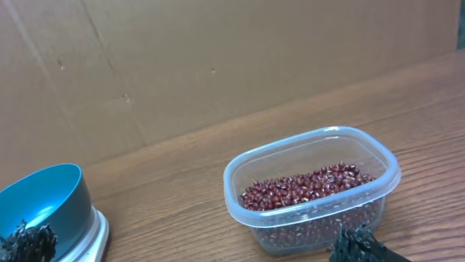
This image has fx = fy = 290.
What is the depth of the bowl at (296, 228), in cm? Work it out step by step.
Real span ≈ 15.0 cm
Opposite edges: (232, 215), (398, 163)
Span in the image = sqrt((398 - 232)^2 + (215 - 163)^2) = 174 px
Depth = focal length * real span / span in the image = 290 * 15.0 / 174 = 25.0 cm
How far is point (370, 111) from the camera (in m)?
0.474
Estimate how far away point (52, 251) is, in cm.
9.6
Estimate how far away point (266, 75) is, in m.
0.590
